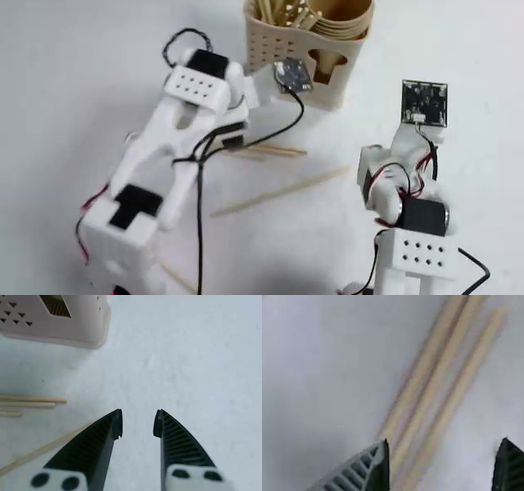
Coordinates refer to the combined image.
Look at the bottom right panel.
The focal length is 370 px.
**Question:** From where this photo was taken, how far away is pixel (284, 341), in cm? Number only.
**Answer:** 17.5

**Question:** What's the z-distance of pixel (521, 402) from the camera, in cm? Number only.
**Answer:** 17.5

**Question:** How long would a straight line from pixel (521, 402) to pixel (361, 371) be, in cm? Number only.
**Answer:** 7.7

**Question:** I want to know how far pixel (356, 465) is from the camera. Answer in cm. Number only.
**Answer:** 12.1

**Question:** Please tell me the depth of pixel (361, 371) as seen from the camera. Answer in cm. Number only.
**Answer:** 17.7

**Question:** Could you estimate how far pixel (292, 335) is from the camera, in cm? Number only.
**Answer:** 17.4

